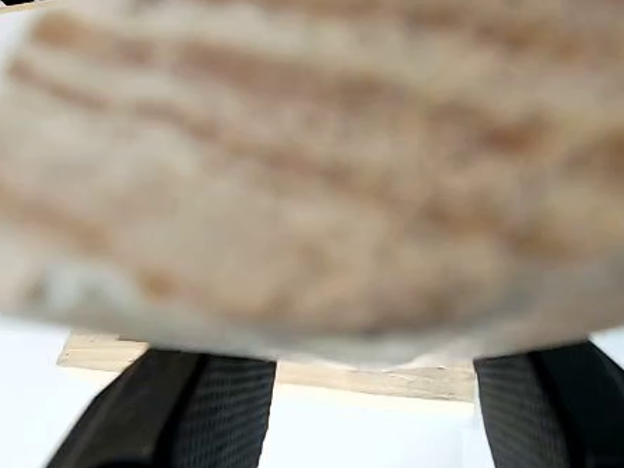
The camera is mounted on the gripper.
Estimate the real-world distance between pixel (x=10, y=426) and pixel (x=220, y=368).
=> Somewhere around 259 mm.
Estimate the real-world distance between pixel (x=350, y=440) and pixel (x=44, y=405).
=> Somewhere around 178 mm.
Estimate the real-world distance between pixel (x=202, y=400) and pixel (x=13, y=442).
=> Somewhere around 255 mm.
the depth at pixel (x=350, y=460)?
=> 199 mm or so.
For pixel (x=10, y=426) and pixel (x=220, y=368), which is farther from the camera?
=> Looks like pixel (x=10, y=426).
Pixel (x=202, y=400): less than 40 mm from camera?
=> no
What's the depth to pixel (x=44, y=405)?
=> Roughly 260 mm from the viewpoint.
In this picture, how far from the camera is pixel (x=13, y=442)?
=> 252 mm from the camera.
